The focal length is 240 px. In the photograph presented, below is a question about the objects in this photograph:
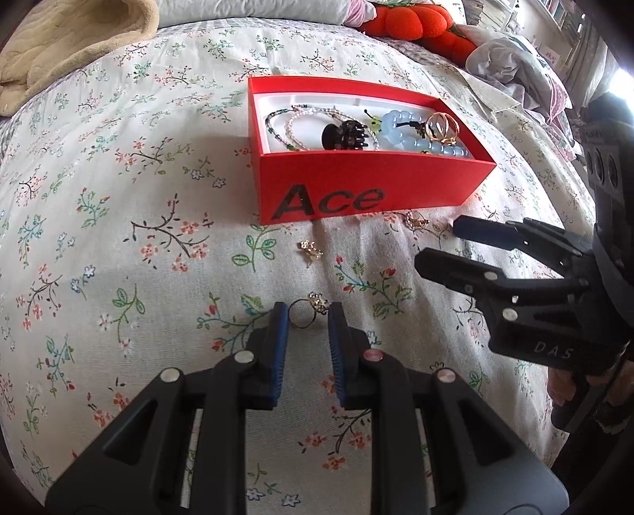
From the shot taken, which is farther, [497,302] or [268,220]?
[268,220]

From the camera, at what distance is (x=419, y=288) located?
0.451 ft

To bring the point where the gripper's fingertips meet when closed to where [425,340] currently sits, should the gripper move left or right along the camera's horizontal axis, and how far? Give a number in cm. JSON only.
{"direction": "right", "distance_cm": 7.0}

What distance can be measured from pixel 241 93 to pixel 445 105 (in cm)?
21.0

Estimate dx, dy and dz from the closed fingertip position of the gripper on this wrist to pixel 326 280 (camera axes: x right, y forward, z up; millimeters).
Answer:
(12, 9, 17)

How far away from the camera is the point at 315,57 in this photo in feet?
0.980

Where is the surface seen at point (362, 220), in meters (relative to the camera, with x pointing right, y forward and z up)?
(0.037, 0.158, 0.019)

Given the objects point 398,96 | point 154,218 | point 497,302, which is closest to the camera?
point 497,302

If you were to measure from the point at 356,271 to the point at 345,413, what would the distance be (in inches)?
3.28

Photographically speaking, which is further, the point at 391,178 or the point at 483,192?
the point at 483,192

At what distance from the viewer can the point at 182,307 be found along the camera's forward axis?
0.115 metres

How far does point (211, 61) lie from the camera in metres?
0.255

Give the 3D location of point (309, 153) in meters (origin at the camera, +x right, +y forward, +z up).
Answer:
(0.002, 0.104, 0.043)

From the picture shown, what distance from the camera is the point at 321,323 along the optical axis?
12.7 cm

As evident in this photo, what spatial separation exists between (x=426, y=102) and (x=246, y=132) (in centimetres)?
16.7

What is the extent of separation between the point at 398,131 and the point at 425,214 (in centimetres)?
6.5

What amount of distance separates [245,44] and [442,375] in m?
0.431

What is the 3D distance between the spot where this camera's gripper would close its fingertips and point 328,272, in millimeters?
28

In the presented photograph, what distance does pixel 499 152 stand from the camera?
272mm

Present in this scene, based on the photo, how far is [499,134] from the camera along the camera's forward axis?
0.304 meters

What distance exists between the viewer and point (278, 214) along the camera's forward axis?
0.462 feet

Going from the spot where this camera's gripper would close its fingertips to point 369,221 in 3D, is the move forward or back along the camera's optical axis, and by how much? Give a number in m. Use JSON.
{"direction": "forward", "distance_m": 0.028}

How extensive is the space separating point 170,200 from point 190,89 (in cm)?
21.1

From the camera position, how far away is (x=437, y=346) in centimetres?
12.0

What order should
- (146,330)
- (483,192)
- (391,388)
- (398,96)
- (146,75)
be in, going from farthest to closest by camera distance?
(146,75) → (483,192) → (398,96) → (146,330) → (391,388)

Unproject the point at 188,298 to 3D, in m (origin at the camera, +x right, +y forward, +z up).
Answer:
(-0.063, 0.118, -0.026)

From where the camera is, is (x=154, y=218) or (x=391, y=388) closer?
(x=391, y=388)
